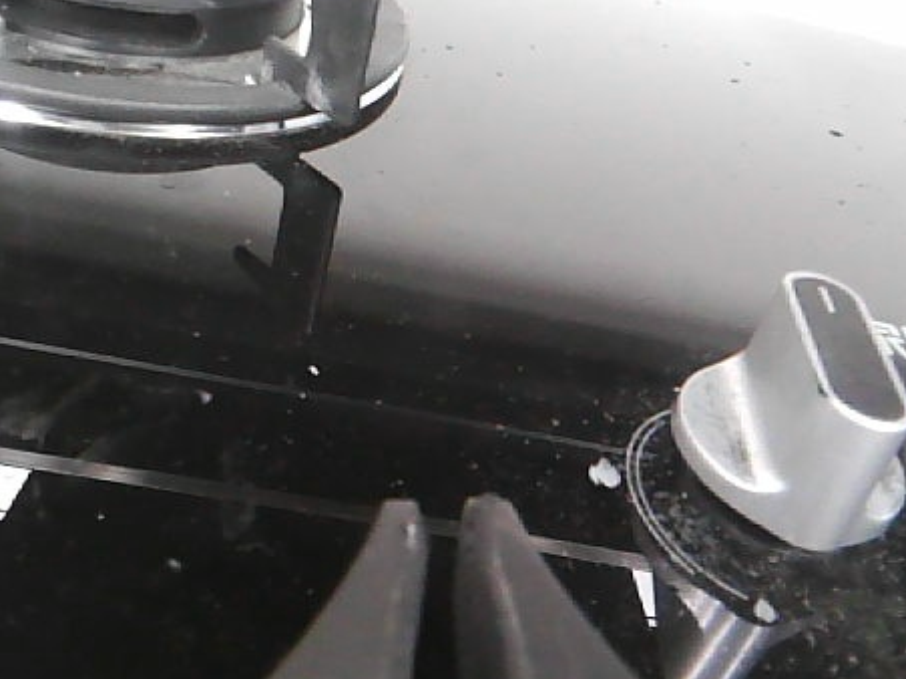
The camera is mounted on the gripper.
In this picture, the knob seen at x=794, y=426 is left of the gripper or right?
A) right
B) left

A

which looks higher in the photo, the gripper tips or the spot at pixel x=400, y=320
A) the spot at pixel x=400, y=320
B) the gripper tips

A

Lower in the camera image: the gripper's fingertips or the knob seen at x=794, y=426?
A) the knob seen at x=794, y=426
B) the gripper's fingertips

B

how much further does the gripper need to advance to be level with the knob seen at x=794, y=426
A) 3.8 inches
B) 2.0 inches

B

